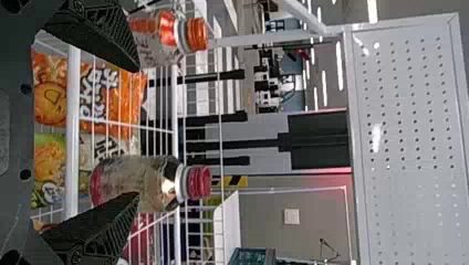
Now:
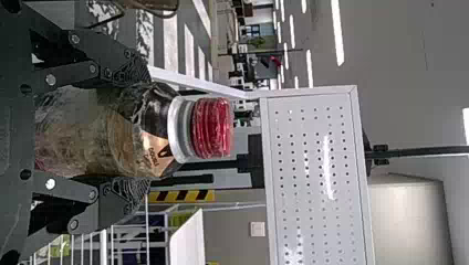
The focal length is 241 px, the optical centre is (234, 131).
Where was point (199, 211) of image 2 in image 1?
[236, 193]
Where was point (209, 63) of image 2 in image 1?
[236, 57]
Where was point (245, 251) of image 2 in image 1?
[278, 238]
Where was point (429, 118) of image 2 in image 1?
out of view
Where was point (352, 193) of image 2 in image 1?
[451, 131]
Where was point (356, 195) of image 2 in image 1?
[457, 134]
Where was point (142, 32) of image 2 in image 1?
hidden
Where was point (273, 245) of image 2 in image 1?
[360, 187]
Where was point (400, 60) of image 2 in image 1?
hidden
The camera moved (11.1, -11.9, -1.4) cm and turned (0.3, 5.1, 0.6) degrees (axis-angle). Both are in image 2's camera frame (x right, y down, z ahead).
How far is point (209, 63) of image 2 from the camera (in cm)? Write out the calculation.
Same point in image 1: (236, 57)
Lens distortion: small
Corrected for the turn = (236, 57) rotated by (-0.3, -5.1, -0.6) degrees = (214, 58)
Disparity in x = 214 - 209 = 5 px, too small to triangulate
Estimated depth ~ 614.5 cm
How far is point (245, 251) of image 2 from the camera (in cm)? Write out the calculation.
Same point in image 1: (278, 238)
Lens distortion: small
Corrected for the turn = (278, 238) rotated by (-0.3, -5.1, -0.6) degrees = (257, 238)
Disparity in y = 238 - 251 = -13 px
Pixels from centre = 238 - 131 = 107 px
Depth = (focal length * move down - pixels from centre * move ahead) / disparity = (241 * (-11.9) - 107 * (-1.4)) / (-13) = (-2867.9 - (-149.8)) / (-13) = -2718.1 / (-13) = 209.1 cm
